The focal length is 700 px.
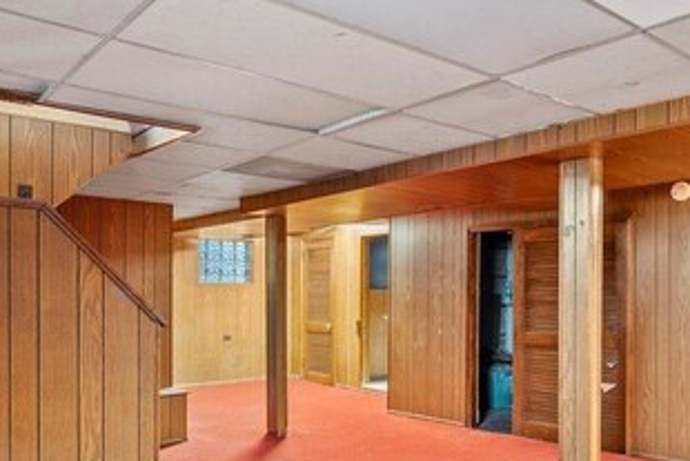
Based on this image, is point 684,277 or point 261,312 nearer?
point 684,277

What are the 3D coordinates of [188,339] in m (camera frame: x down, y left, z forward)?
(1.50, 2.07, 9.60)

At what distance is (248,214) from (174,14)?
4.25 meters

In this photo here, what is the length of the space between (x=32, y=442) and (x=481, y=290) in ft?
14.7

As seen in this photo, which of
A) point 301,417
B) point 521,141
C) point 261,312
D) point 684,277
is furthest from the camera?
point 261,312

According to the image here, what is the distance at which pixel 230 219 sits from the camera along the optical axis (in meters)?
7.22

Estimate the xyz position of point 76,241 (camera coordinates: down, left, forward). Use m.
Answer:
(0.07, 1.18, 3.32)

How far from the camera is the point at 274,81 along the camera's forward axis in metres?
3.09

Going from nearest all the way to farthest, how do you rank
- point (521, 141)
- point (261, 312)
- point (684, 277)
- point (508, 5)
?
point (508, 5)
point (521, 141)
point (684, 277)
point (261, 312)

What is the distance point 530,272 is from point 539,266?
10cm

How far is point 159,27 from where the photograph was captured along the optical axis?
2.56 m

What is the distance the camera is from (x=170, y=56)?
284cm

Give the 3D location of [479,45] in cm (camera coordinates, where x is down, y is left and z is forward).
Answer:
(-65, -49, 258)

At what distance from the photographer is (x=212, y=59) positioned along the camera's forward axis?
2842 millimetres

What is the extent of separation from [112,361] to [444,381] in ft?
13.0

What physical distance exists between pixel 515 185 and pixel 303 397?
4538 millimetres

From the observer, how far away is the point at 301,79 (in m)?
3.04

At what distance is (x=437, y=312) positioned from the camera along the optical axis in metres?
6.87

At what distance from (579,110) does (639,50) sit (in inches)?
30.2

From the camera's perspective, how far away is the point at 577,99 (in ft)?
10.4

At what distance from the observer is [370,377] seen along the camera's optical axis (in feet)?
31.2

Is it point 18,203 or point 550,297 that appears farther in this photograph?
point 550,297

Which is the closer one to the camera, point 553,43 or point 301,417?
point 553,43
